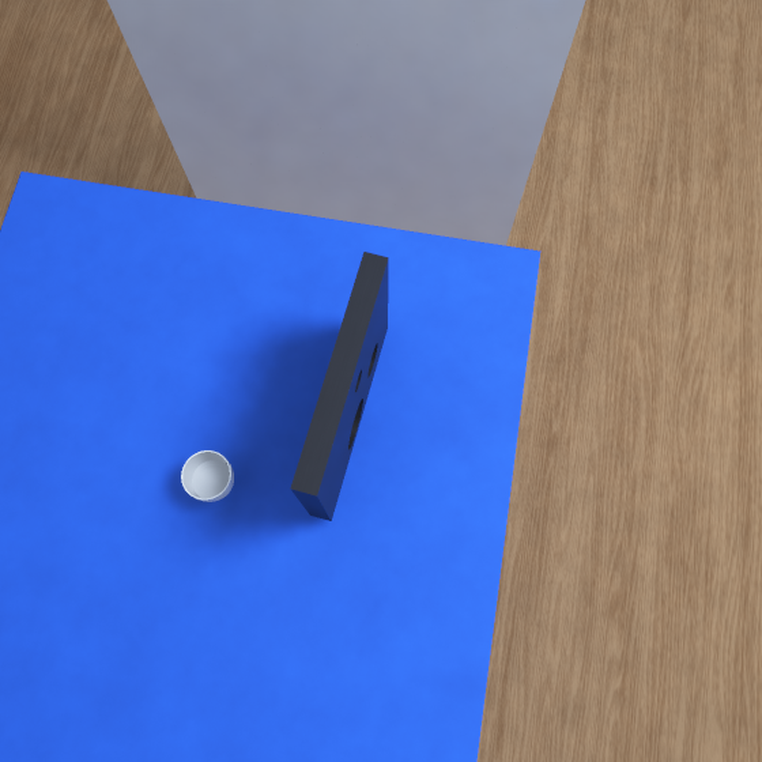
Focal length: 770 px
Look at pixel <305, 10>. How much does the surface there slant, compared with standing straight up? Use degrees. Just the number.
0
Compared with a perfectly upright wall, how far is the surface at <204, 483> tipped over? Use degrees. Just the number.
90
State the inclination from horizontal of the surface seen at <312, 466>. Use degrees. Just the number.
0
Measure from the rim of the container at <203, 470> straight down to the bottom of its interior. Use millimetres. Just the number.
27
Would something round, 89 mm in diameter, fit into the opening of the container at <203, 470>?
nope
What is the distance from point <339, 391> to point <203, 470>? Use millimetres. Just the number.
212
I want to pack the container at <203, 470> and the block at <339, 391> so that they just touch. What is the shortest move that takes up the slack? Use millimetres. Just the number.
77
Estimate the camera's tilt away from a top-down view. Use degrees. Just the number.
17
